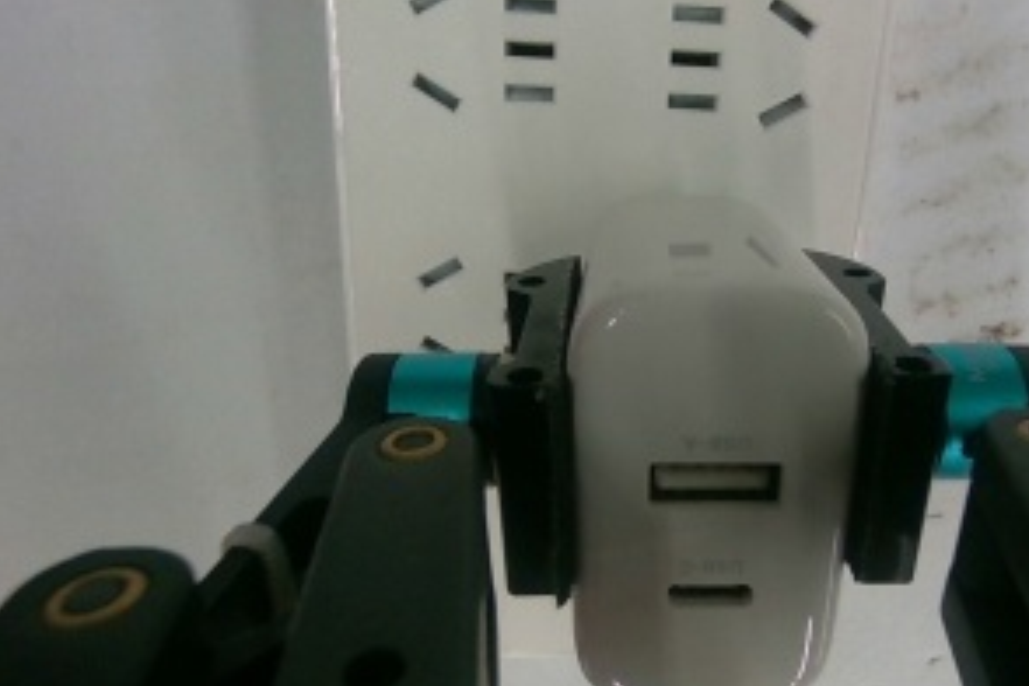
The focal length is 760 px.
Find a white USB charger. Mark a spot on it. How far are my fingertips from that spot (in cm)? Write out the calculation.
Where the fingertips would meet: pixel (685, 404), depth ≈ 11.2 cm
White USB charger: pixel (708, 505), depth ≈ 8.7 cm
Forward = object depth - fingertip depth = 8.7 - 11.2 = -2.5 cm
Right of the fingertips ≈ 0.1 cm
Down from the fingertips ≈ 1.0 cm
Total distance = √(forward² + right² + down²) = √((-2.5)² + 0.1² + 1.0²) = 2.7 cm
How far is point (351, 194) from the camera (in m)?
0.12
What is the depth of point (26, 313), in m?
0.15
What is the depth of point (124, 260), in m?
0.15
